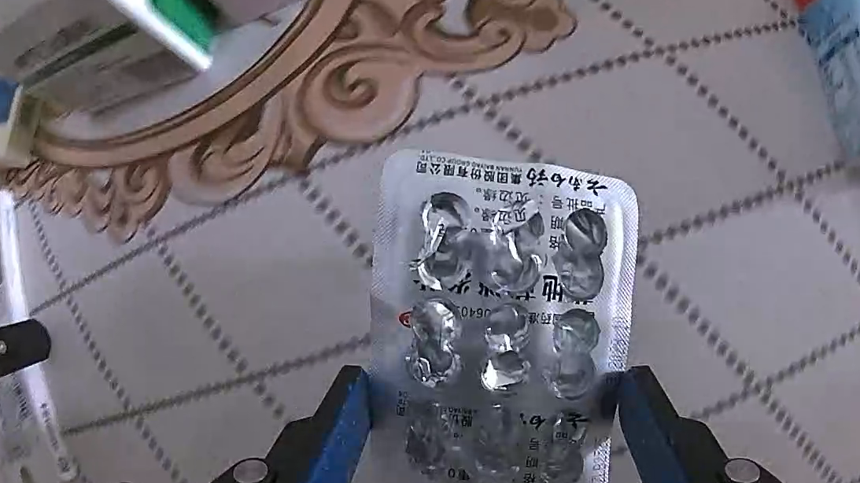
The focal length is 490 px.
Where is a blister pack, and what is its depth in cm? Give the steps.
Pixel: (500, 267)
Opposite edges: (372, 354), (608, 374)
Apparent span = √((608 − 372)² + (374 − 354)²) = 237 px
Actual span ≈ 5.6 cm
Depth = focal length × actual span ÷ apparent span = 490 × 5.6 ÷ 237 = 11.6 cm
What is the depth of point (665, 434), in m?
0.085
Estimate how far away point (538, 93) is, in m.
0.159
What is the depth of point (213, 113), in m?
0.165
